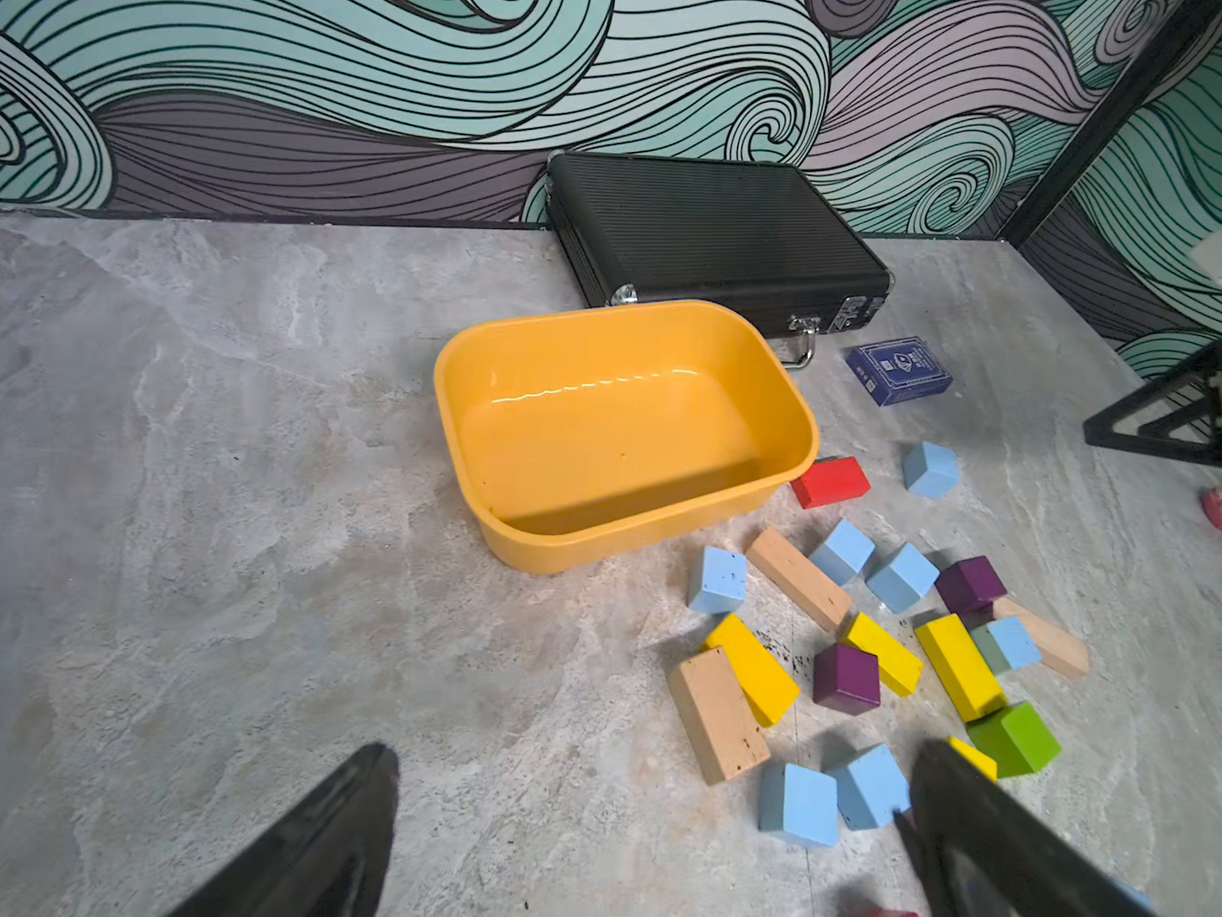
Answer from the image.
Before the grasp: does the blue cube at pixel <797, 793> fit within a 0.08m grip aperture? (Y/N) Y.
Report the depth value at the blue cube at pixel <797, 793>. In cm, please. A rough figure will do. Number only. 27
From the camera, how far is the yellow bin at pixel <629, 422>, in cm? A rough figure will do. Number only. 41
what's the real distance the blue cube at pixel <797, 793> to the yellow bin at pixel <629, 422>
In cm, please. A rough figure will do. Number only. 26
